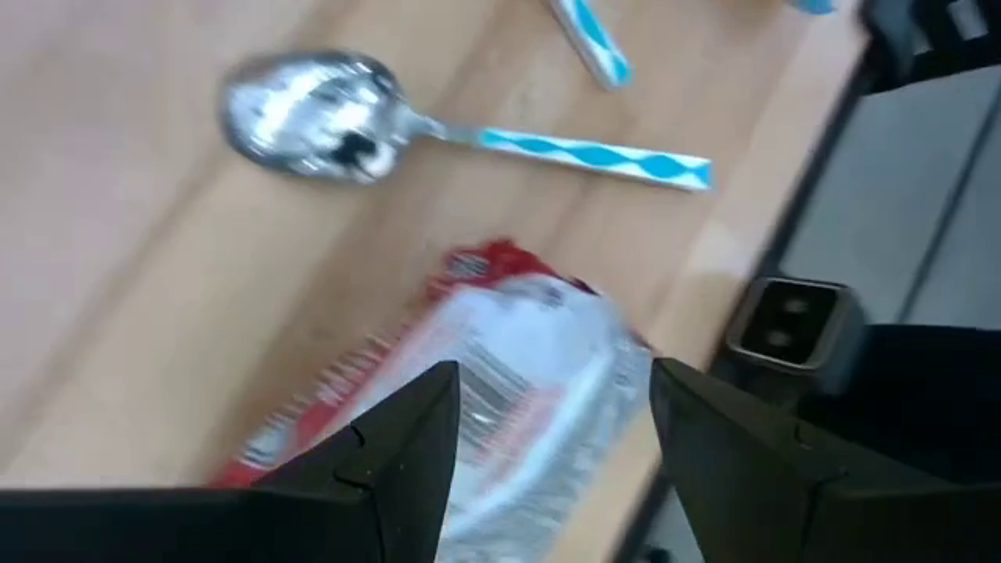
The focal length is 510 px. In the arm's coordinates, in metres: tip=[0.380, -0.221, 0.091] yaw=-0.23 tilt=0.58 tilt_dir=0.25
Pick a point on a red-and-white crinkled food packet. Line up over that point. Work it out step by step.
Red-and-white crinkled food packet: at (537, 337)
Going straight down, the gripper lands at: (460, 340)
Error right in the picture ~ 0.024 m
Error up in the picture ~ -0.002 m
Picture right, in the arm's axes = (cos(yaw), sin(yaw)) = (cos(-0.23), sin(-0.23)) = (0.974, -0.228)
Picture up, in the arm's axes = (-sin(yaw), cos(yaw)) = (0.228, 0.974)
Move = error right * picture right + error up * picture up = 0.024 * (0.974, -0.228) + (-0.002) * (0.228, 0.974) = (0.023, -0.007) m
New position = tip + move = (0.380, -0.221) + (0.023, -0.007) = (0.403, -0.228) m
Distance to move = sqrt(0.023**2 + (-0.007)**2) = 0.024 m
Lined up before moving (within 0.02 m)? 0.024 >= 0.02, so no
